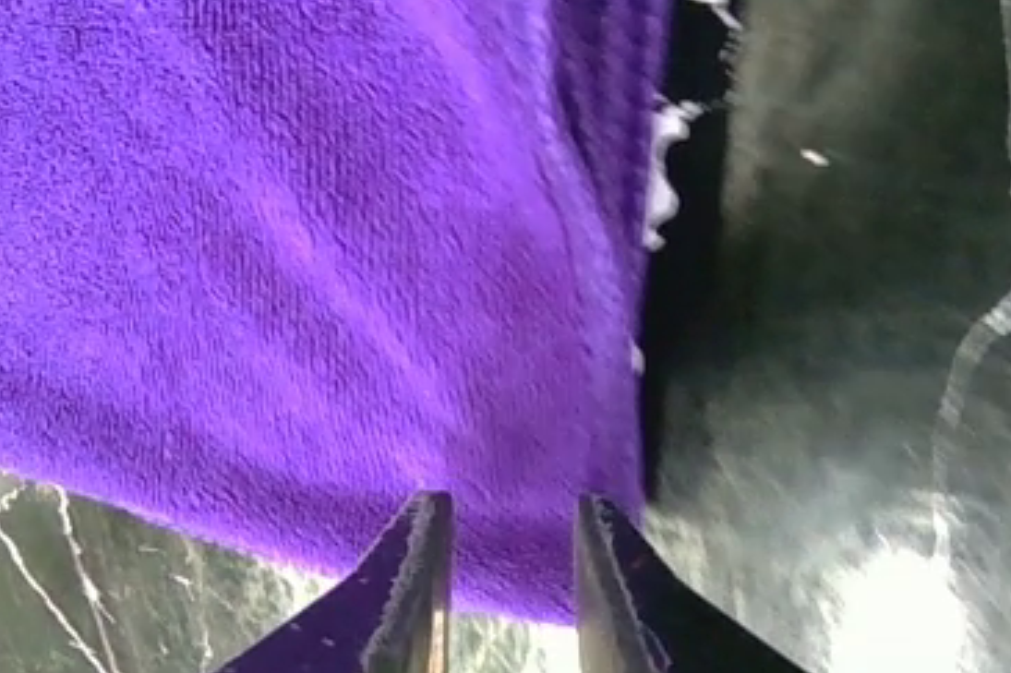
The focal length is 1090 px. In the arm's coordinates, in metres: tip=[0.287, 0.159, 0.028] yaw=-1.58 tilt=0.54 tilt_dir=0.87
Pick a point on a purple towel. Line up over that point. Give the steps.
Purple towel: at (139, 90)
Where the gripper would land: (535, 488)
Offset right in the picture ≈ -0.054 m
Offset up in the picture ≈ 0.054 m
Picture right, in the arm's axes = (cos(yaw), sin(yaw)) = (cos(-1.58), sin(-1.58)) = (-0.009, -1.000)
Picture up, in the arm's axes = (-sin(yaw), cos(yaw)) = (1.000, -0.009)
Move = offset right * picture right + offset up * picture up = -0.054 * (-0.009, -1.000) + 0.054 * (1.000, -0.009) = (0.054, 0.054) m
New position = tip + move = (0.287, 0.159) + (0.054, 0.054) = (0.341, 0.213) m
Length of the move = sqrt(0.054^2 + 0.054^2) = 0.076 m
Lined up to begin with (within 0.02 m)? 0.076 >= 0.02, so no
